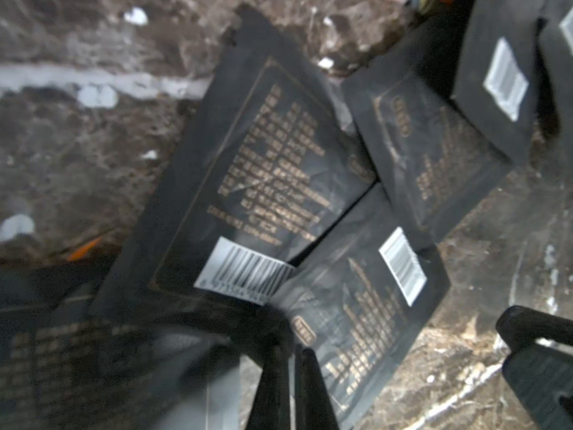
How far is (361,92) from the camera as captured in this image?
9.0 cm

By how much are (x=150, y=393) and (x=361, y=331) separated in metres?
0.08

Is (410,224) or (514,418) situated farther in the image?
(514,418)

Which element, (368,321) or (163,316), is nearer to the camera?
(163,316)

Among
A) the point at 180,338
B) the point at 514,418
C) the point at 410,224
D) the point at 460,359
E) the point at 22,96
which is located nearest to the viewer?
the point at 22,96

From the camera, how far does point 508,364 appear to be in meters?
0.10

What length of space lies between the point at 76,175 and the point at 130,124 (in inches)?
0.70

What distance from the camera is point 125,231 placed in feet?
0.26

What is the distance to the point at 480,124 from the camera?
3.71 inches

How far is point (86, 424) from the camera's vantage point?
0.267 feet

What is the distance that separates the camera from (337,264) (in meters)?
0.10

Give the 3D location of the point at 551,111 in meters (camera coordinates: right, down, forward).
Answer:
(0.146, -0.053, 0.144)

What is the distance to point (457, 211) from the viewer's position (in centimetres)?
12.1

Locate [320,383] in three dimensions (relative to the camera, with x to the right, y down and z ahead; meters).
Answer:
(0.010, 0.043, 0.078)

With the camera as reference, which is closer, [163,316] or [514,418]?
[163,316]

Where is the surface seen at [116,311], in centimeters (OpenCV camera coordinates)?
(-4.5, 2.4, 7.8)

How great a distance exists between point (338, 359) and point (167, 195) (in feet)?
0.29

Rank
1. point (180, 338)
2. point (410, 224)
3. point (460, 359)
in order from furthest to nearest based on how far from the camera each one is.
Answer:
point (460, 359)
point (410, 224)
point (180, 338)

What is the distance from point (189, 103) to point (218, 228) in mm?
34

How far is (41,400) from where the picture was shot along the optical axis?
75mm

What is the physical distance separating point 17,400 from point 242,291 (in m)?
0.06

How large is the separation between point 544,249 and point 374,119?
0.17 meters

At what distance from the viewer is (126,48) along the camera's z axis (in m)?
0.07
